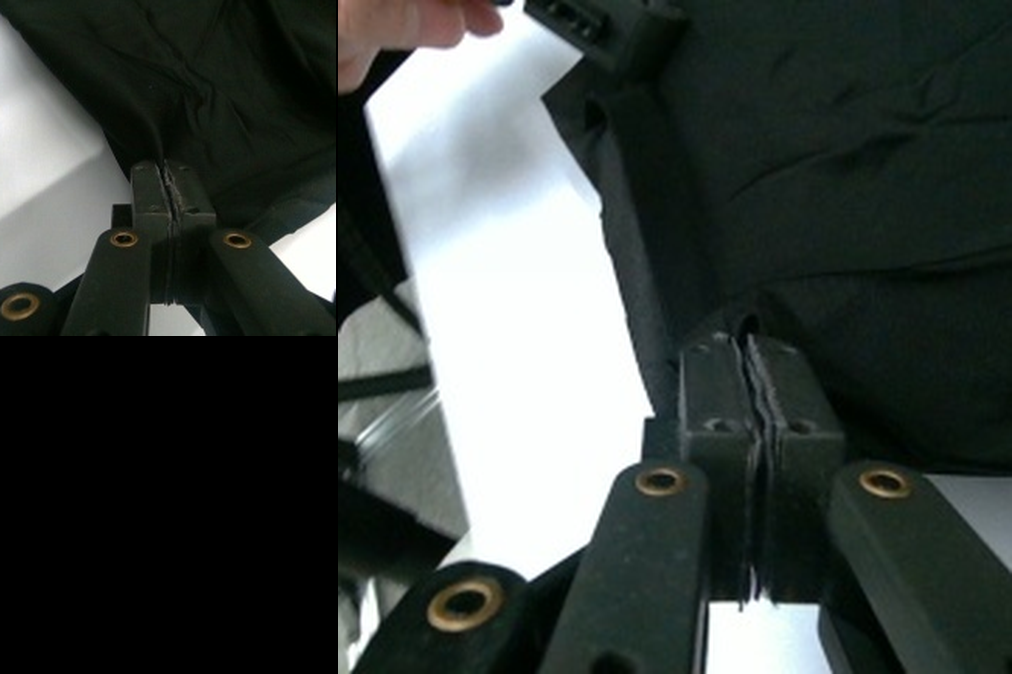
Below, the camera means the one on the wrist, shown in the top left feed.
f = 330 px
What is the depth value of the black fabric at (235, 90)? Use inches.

6.9 in

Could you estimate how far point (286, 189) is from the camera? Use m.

0.153 m

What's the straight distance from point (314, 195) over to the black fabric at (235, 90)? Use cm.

6.4 cm

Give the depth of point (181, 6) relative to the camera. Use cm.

17.3 cm

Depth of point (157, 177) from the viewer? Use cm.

10.0 cm

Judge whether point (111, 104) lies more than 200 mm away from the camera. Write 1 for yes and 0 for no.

0

